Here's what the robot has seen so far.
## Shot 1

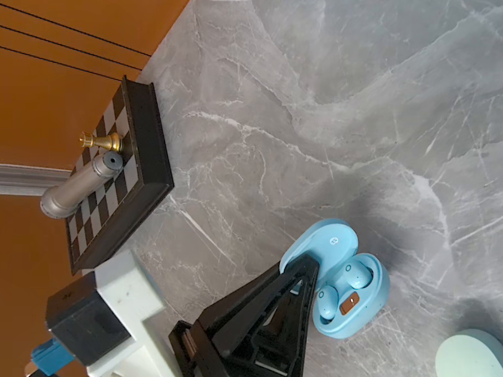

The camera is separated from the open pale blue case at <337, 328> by 22 cm.
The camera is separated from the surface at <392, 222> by 26 cm.
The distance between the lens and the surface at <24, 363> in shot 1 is 76 cm.
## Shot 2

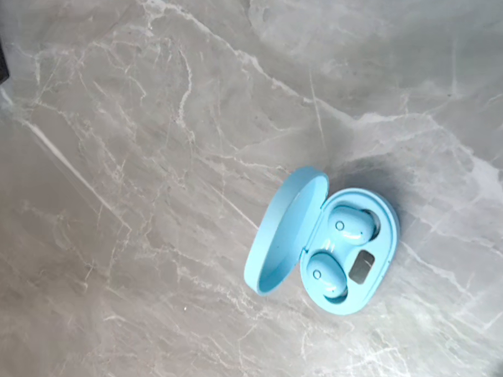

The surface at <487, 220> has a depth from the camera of 14 cm.
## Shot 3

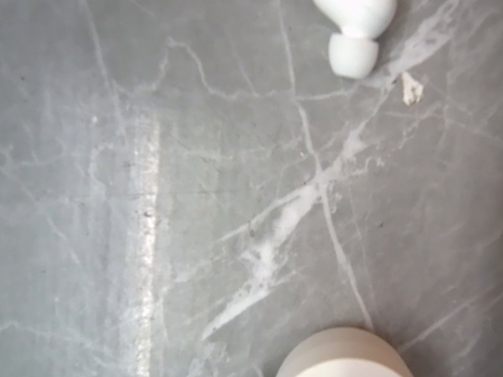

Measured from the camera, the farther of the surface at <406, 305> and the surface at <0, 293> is the surface at <0, 293>.
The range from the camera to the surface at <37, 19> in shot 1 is 57 cm.
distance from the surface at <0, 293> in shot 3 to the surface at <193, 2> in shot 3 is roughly 9 cm
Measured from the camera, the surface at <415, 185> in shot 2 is 16 cm away.
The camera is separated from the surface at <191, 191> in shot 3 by 11 cm.
